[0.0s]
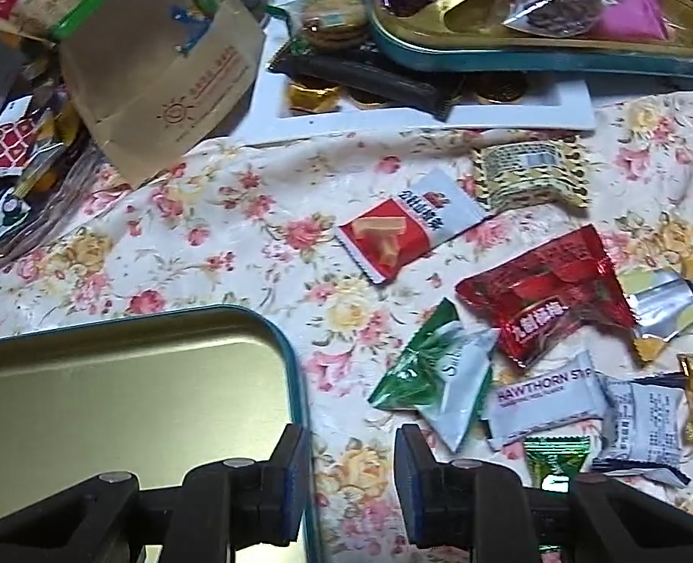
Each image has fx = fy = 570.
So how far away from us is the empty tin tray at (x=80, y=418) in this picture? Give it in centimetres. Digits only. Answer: 30
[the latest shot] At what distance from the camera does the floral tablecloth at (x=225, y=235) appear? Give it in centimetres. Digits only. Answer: 35
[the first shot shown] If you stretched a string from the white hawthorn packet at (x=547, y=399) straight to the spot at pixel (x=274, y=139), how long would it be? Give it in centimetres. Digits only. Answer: 23
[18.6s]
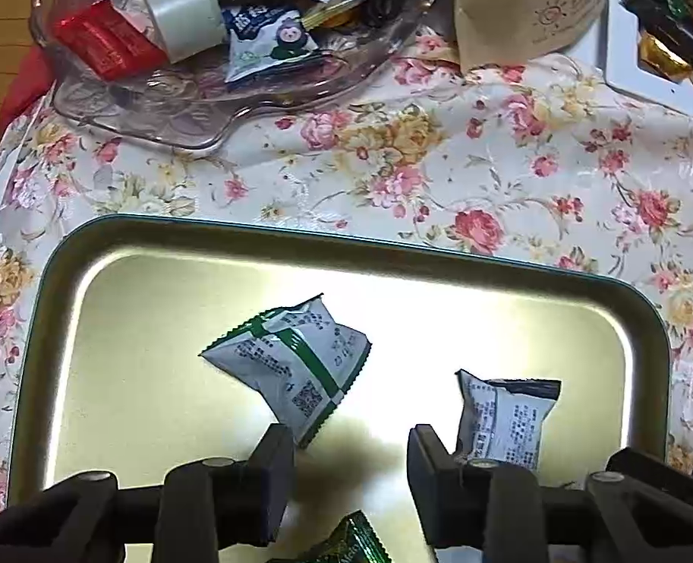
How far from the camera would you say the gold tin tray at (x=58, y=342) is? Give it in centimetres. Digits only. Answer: 26
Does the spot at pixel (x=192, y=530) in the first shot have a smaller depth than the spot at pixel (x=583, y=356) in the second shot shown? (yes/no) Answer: yes
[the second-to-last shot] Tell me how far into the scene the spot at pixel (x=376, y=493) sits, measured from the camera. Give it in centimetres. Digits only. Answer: 26
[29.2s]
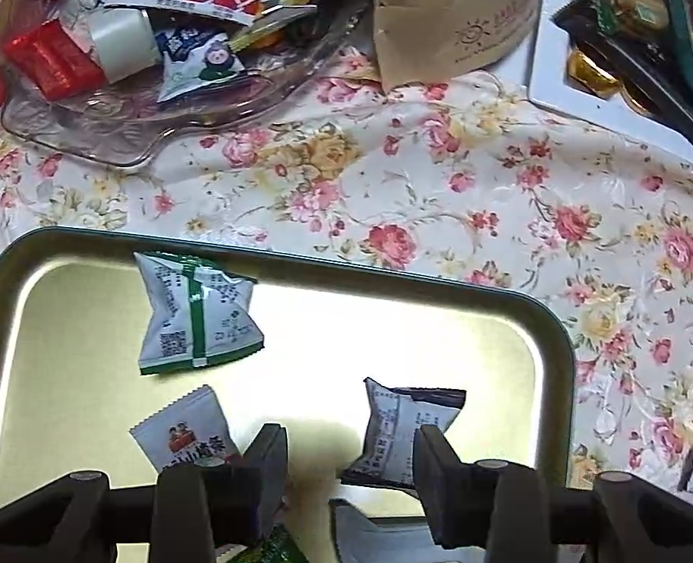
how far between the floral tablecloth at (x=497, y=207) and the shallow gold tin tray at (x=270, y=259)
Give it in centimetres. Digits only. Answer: 13
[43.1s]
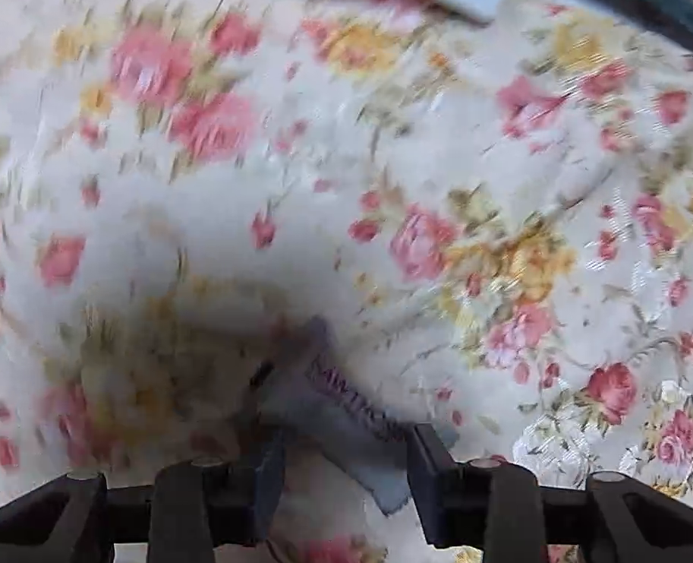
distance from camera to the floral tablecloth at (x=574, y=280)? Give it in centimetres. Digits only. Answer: 19
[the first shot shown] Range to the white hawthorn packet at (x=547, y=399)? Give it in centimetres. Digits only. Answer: 26
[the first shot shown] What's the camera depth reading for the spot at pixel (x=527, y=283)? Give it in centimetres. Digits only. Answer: 27
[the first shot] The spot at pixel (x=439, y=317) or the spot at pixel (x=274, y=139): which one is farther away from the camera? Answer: spot at pixel (x=274, y=139)
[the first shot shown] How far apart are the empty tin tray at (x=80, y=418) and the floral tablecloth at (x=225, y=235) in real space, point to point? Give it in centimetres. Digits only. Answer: 14
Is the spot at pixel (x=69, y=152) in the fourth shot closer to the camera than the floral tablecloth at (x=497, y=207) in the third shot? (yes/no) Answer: yes
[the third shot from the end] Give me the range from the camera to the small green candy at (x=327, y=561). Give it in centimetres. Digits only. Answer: 23
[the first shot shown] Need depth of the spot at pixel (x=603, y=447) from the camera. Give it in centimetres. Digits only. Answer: 25
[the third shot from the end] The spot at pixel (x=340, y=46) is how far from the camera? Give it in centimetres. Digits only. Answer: 29
